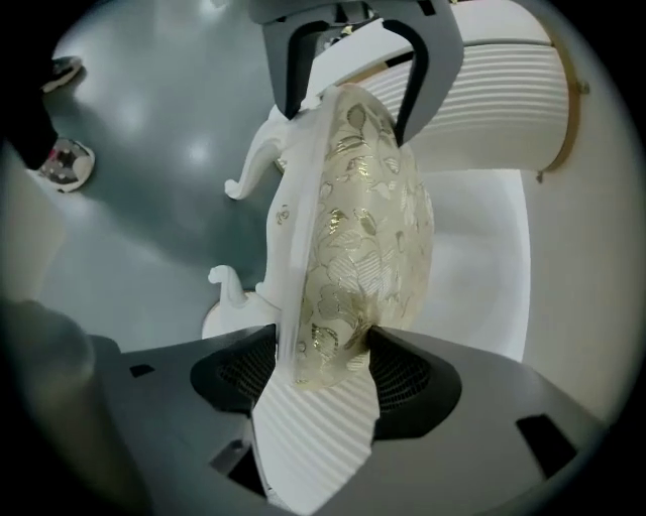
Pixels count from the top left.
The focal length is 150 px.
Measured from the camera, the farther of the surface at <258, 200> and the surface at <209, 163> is the surface at <258, 200>.
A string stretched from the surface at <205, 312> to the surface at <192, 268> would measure 12.5 cm.
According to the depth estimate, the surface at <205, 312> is 33.2 cm from the camera.
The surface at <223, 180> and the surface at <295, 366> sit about 42.5 cm from each other.
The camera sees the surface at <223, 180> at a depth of 32.4 cm.
